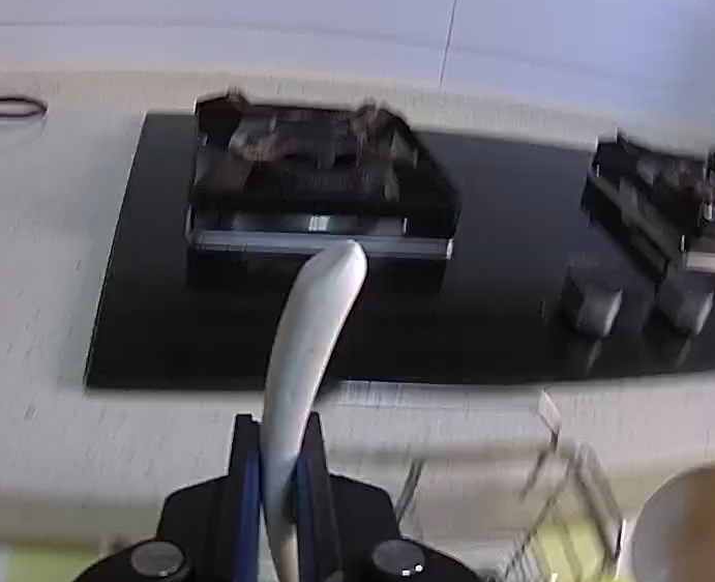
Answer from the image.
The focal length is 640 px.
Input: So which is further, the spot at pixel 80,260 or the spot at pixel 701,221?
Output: The spot at pixel 701,221
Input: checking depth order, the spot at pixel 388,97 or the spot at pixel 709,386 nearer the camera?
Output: The spot at pixel 709,386
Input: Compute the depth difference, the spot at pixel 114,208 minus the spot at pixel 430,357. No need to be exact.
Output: About 10 cm
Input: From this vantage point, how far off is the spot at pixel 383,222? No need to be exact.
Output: About 49 cm
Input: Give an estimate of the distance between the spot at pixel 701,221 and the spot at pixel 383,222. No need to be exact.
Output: About 33 cm
